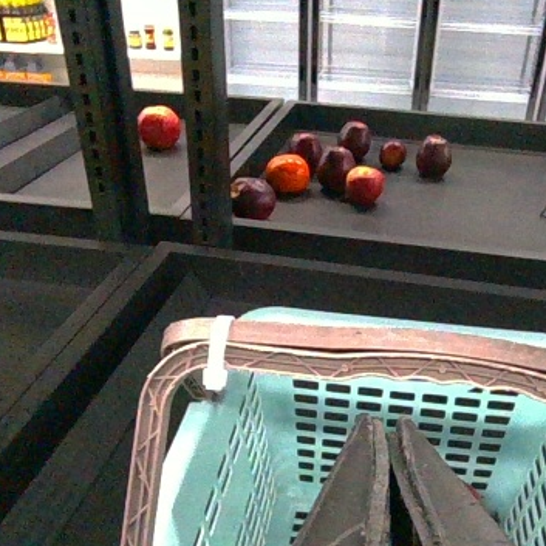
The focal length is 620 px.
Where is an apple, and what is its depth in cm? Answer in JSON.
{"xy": [364, 183], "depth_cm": 121.0}
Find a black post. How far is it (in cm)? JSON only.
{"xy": [209, 218], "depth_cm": 88.3}
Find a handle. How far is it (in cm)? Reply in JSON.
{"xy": [322, 353], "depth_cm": 30.0}
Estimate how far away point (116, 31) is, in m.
0.805
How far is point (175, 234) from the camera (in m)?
0.998
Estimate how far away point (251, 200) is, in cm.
110.5
